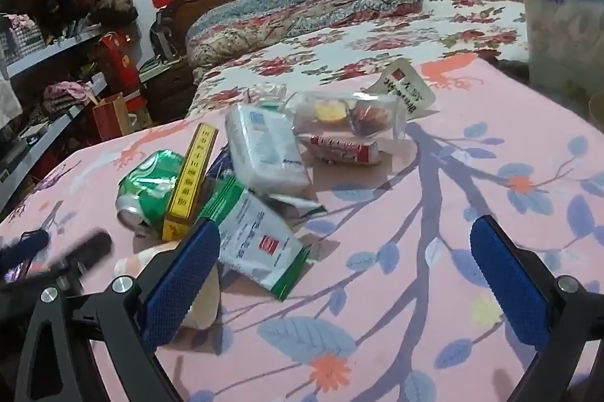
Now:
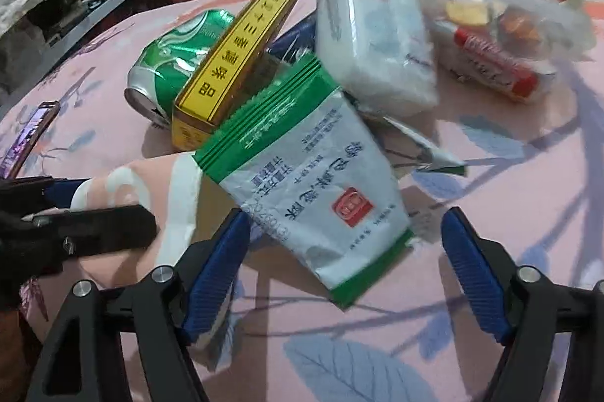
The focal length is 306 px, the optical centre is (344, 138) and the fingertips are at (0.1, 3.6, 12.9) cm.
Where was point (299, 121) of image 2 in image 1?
[231, 209]
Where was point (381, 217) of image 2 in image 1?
[284, 246]
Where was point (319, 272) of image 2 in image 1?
[261, 282]
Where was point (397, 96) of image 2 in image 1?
[284, 184]
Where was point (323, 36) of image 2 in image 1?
[235, 160]
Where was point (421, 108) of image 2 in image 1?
[300, 187]
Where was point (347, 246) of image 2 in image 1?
[272, 265]
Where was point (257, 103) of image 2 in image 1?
[208, 206]
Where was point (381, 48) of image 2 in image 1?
[267, 161]
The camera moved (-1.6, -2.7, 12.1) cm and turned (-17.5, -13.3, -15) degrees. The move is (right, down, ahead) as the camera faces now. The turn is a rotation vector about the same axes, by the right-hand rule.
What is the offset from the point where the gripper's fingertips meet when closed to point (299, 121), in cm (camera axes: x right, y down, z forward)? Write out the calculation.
In image 1: (231, 209)
Lens distortion: too large to triangulate
Depth: about 11.6 cm
Right of the camera = (x - centre x) * depth / focal length = (299 - 344) * 11.6 / 306 = -1.7 cm
Down from the camera = (y - centre y) * depth / focal length = (121 - 138) * 11.6 / 306 = -0.6 cm
From the fingertips = (right, down, depth) - fingertips = (-1.7, -0.6, 11.6) - (0.1, 3.6, 12.9) = (-1.8, -4.2, -1.3) cm
Between the fingers? no
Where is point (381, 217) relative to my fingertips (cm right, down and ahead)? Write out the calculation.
In image 1: (284, 246)
Lens distortion: too large to triangulate
Depth: about 11.9 cm
Right of the camera = (x - centre x) * depth / focal length = (381 - 344) * 11.9 / 306 = 1.4 cm
Down from the camera = (y - centre y) * depth / focal length = (217 - 138) * 11.9 / 306 = 3.1 cm
From the fingertips = (right, down, depth) - fingertips = (1.4, 3.1, 11.9) - (0.1, 3.6, 12.9) = (1.3, -0.5, -1.0) cm
Between the fingers? yes
